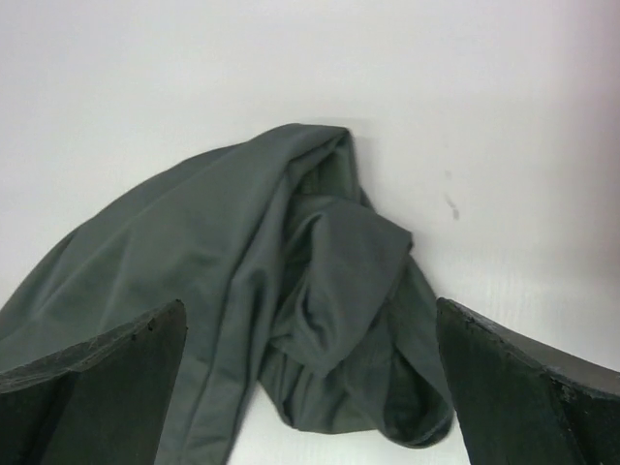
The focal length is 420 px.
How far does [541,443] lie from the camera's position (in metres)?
0.078

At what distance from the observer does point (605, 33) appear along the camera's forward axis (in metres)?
0.293

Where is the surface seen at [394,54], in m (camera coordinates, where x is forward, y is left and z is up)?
(0.318, -0.064, 0.134)

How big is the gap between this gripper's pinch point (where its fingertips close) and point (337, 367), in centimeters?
14.3

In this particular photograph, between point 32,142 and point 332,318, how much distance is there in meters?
0.309

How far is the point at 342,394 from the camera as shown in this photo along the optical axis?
0.286m

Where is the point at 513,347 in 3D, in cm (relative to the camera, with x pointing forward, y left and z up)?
(9.5, -4.7, -2.6)

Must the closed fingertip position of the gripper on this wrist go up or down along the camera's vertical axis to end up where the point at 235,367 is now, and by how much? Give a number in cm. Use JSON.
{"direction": "down", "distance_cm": 6.6}

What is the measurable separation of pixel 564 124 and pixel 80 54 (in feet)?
1.291

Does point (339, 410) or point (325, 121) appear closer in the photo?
point (339, 410)

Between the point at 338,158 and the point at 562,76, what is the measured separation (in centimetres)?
17.0

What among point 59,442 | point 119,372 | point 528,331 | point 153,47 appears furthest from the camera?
point 153,47

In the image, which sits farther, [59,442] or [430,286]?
[430,286]

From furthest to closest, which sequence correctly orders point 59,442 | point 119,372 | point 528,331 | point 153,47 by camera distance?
point 153,47 > point 528,331 > point 119,372 > point 59,442

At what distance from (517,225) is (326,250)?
13.8cm

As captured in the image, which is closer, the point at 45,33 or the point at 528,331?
the point at 528,331

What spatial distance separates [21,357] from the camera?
0.334 metres

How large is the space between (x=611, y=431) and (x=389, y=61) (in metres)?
0.304

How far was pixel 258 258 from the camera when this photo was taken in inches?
9.98

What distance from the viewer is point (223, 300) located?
275mm

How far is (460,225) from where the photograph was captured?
0.294 metres

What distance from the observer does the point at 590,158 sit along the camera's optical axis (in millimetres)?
284

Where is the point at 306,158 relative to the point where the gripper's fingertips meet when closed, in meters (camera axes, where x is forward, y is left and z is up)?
(0.129, 0.002, 0.077)

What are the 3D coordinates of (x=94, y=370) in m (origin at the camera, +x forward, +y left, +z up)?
(0.085, 0.044, -0.028)

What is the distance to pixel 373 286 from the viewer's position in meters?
0.253

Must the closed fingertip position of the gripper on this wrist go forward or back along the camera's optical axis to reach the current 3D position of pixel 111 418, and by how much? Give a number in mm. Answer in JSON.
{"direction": "back", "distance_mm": 55}

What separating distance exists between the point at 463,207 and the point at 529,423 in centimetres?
22.9
